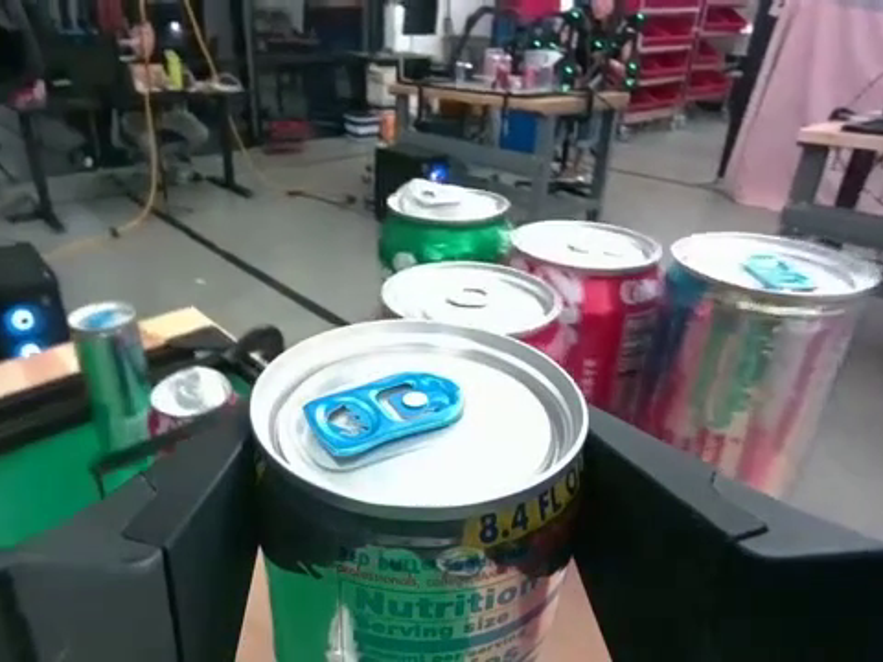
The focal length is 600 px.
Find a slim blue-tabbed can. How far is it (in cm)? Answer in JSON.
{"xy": [420, 482], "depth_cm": 7.8}
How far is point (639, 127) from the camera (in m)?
5.417
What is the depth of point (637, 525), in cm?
7.5
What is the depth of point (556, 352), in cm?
17.2
